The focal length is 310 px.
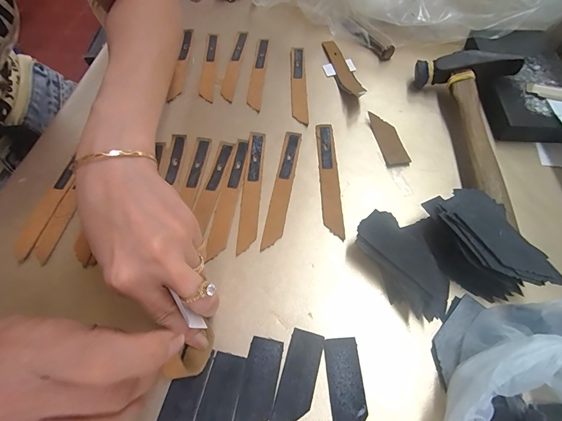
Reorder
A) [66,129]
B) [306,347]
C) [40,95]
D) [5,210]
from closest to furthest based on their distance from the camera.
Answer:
[306,347] → [5,210] → [66,129] → [40,95]

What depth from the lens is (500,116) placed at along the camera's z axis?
291 mm

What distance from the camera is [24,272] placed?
0.821ft

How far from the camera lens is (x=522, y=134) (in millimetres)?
291

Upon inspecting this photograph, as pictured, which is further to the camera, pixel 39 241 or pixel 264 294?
pixel 39 241

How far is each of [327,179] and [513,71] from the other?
0.219 m

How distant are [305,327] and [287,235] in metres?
0.074

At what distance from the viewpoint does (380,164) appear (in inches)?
11.58

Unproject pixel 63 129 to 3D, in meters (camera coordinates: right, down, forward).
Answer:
(-0.239, -0.089, 0.337)

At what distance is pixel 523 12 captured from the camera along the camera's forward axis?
0.332 meters

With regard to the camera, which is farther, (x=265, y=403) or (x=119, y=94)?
(x=119, y=94)

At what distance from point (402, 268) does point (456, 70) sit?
0.224 meters

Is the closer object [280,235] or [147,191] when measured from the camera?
[147,191]

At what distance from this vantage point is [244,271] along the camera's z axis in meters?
0.247

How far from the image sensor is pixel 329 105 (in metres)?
0.333

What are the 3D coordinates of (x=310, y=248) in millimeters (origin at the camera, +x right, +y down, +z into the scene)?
(25, 31, 255)

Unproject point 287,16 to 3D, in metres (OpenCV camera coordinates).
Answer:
(0.010, -0.267, 0.424)

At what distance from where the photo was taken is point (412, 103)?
334 millimetres

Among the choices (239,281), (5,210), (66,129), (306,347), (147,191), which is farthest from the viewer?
(66,129)

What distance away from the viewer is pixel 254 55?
1.241 ft

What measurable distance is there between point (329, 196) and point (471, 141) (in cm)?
13.9

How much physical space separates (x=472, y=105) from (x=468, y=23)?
12.5cm

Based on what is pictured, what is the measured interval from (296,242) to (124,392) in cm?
15.3
